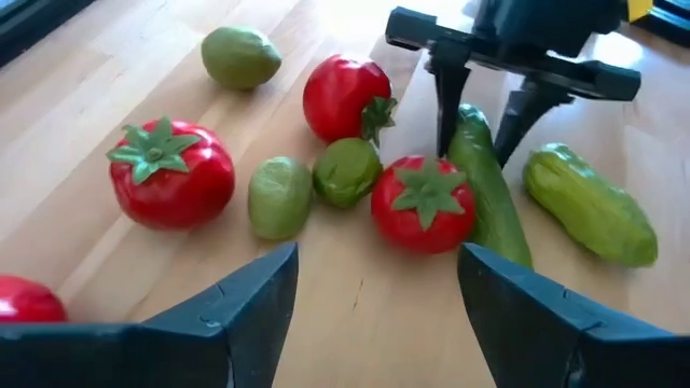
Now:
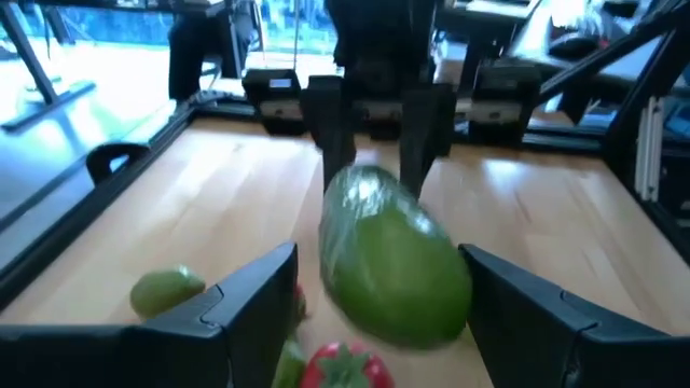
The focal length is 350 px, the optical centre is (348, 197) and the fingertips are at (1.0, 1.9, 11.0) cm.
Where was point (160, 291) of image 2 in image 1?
[236, 49]
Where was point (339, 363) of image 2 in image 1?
[422, 177]
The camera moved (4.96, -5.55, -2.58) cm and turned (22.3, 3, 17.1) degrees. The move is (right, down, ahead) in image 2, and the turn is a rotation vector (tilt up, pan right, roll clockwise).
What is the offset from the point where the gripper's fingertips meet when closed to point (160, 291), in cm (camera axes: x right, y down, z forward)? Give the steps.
Same point in image 1: (236, 49)
Lens distortion: small
Corrected for the turn = (236, 49) rotated by (-22.3, -3, -17.1) degrees = (206, 229)
Disparity in y = 229 − 291 = -62 px
Pixels from centre = 229 − 197 = 32 px
Depth = (focal length × move down − pixels from centre × move ahead) / disparity = (350 × (-5.55) − 32 × (-2.58)) / (-62) = (-1942.5 − (-82.56)) / (-62) = -1859.94 / (-62) = 30.0 cm
Right of the camera ≈ -16.3 cm
Down from the camera ≈ 8.1 cm
From the fingertips = (right, down, depth) − fingertips = (-16.3, 8.1, 30.0) − (1.0, 1.9, 11.0) = (-17.3, 6.2, 19.0) cm
Between the fingers? no
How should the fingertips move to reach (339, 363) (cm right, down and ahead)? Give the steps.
Same point in image 1: (422, 177)
Lens distortion: small
Corrected for the turn = (422, 177) rotated by (-22.3, -3, -17.1) degrees = (417, 295)
Disparity in x = 417 − 339 = 78 px
Pixels from centre = 417 − 348 = 69 px
Depth = (focal length × move right − pixels from centre × move ahead) / disparity = (350 × 4.96 − 69 × (-2.58)) / 78 = (1736 − (-178.02)) / 78 = 1914.02 / 78 = 24.5 cm
Right of the camera = (x − centre x) × depth / focal length = (339 − 348) × 24.5 / 350 = -0.6 cm
Down from the camera = (y − centre y) × depth / focal length = (363 − 197) × 24.5 / 350 = 11.6 cm
From the fingertips = (right, down, depth) − fingertips = (-0.6, 11.6, 24.5) − (1.0, 1.9, 11.0) = (-1.6, 9.7, 13.5) cm
Between the fingers? no
